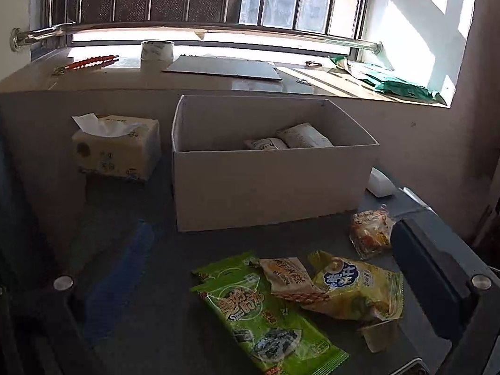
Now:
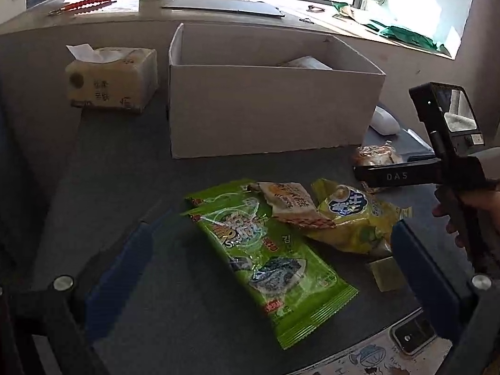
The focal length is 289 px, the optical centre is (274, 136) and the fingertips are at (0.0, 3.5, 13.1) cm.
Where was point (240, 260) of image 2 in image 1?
[243, 332]
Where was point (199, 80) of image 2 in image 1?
[200, 165]
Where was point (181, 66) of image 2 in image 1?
[183, 153]
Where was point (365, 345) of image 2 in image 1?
out of view
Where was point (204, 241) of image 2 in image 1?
[210, 314]
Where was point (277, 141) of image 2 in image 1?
[276, 214]
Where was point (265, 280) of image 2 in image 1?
[265, 349]
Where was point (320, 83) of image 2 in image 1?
[315, 161]
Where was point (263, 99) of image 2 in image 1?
[261, 179]
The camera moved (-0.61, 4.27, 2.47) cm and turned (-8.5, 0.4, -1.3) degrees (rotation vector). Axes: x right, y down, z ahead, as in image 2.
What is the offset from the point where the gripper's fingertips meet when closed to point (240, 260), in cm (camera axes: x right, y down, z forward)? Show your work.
Match in image 1: (243, 332)
Lens distortion: too large to triangulate
Depth by eye ≈ 20.3 cm
Right of the camera ≈ -2.6 cm
Down from the camera ≈ 9.3 cm
Offset = (right, down, depth) - fingertips = (-2.6, 9.3, 20.3) - (0.0, 3.5, 13.1) = (-2.6, 5.8, 7.2) cm
Between the fingers? no
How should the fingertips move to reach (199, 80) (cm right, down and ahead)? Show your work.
Match in image 1: (200, 165)
Lens distortion: too large to triangulate
Depth by eye ≈ 29.3 cm
Right of the camera ≈ -7.8 cm
Down from the camera ≈ -5.9 cm
Offset = (right, down, depth) - fingertips = (-7.8, -5.9, 29.3) - (0.0, 3.5, 13.1) = (-7.8, -9.4, 16.2) cm
Between the fingers? no
